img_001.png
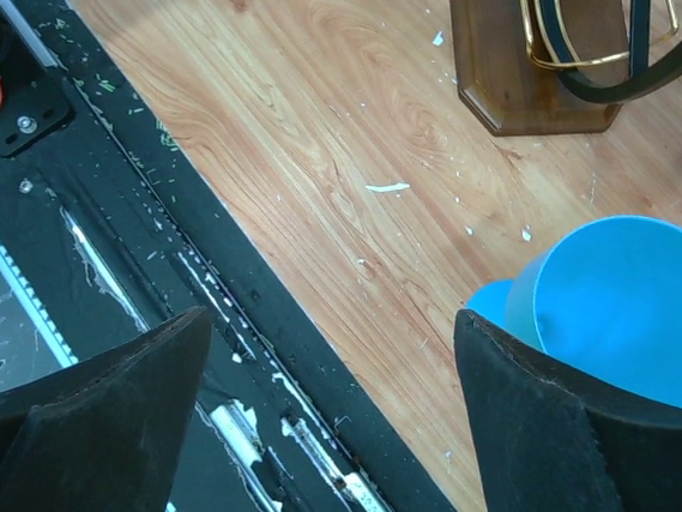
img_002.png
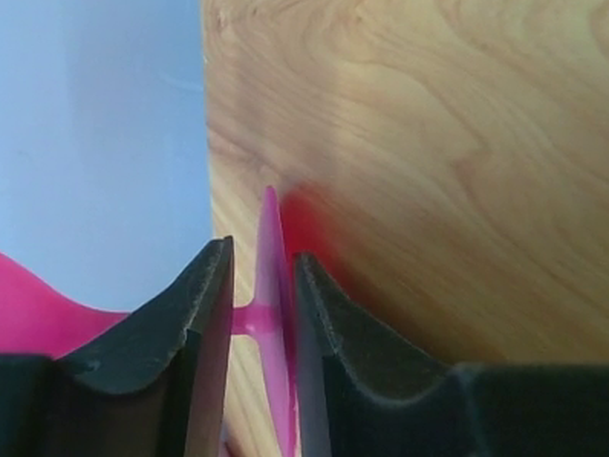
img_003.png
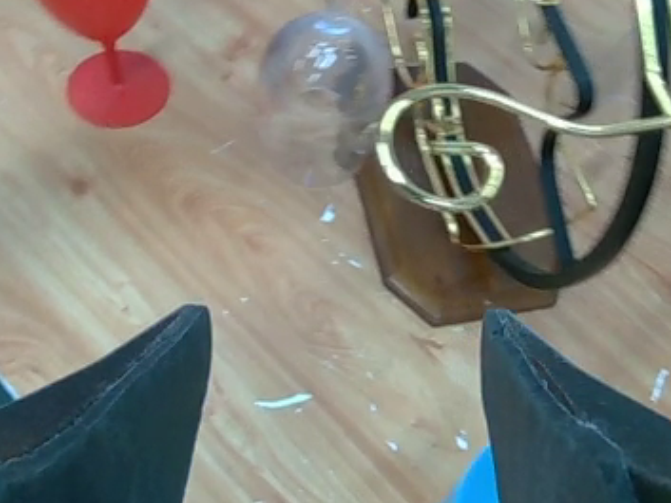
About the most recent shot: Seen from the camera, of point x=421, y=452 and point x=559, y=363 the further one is point x=421, y=452.
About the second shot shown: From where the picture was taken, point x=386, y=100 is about 4.6 inches away.
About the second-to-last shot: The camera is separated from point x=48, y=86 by 12.1 inches.
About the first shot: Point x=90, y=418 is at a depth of 3.2 inches.
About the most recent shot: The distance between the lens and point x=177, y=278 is 19.5 inches.
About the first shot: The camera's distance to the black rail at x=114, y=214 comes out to 14.7 inches.
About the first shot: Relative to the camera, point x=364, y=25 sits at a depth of 15.6 inches.
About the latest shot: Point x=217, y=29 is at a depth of 23.6 inches.
